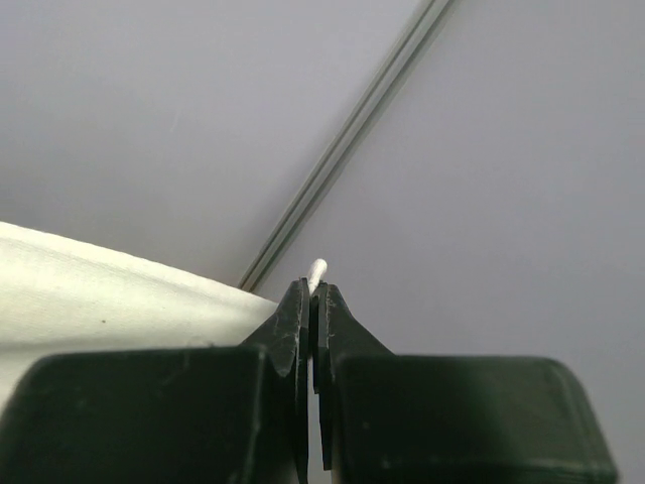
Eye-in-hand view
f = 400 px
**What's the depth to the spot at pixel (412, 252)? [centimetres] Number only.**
51.4

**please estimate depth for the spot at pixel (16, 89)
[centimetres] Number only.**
45.6

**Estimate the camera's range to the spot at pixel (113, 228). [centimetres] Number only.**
63.0

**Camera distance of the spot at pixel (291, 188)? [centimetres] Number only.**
69.6

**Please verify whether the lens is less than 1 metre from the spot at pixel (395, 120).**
Yes.

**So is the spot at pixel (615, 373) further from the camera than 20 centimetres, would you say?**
Yes.

